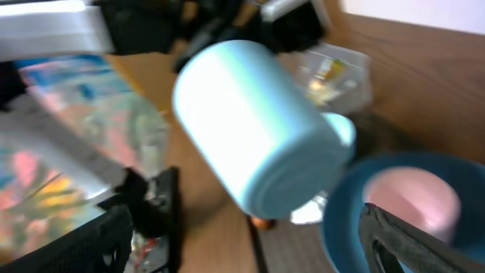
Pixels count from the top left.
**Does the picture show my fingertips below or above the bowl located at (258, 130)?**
In the picture, the fingertips are below the bowl located at (258, 130).

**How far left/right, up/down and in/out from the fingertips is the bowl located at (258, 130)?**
Approximately 9 mm to the right, 19 mm up and 49 mm forward.

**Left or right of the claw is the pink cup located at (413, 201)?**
Easy: right.

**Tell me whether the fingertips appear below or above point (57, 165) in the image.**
In the image, the fingertips are below point (57, 165).

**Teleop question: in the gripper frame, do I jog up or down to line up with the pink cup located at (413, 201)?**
For pointing at the pink cup located at (413, 201), the required vertical shift in the gripper frame is down.

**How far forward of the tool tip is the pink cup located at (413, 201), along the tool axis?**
Estimated 124 mm.

